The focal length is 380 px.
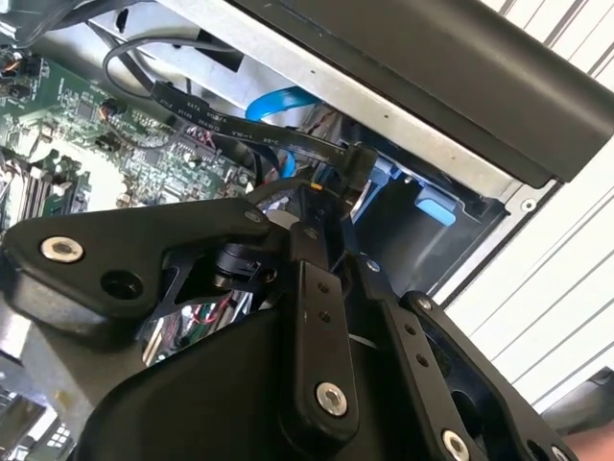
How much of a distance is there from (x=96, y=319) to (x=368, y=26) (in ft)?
0.357

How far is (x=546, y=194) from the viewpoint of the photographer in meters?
0.134

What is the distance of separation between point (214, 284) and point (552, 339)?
1.249 ft

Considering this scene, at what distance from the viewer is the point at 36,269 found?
6.3cm

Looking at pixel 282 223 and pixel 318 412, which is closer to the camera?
pixel 318 412

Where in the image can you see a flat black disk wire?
(229, 122)

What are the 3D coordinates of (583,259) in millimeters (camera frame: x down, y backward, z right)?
(26, -321, 238)

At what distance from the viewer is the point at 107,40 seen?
270 millimetres

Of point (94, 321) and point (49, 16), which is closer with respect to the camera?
point (94, 321)

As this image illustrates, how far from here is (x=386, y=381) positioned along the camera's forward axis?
0.084 meters

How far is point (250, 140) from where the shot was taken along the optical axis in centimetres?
13.2

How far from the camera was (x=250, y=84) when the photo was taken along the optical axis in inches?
7.65

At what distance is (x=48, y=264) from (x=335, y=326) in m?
0.056

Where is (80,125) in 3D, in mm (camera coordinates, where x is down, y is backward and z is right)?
(-82, -299, -179)

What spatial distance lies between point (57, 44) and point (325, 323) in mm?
321

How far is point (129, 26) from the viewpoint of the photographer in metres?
0.189

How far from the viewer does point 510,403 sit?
0.088 m
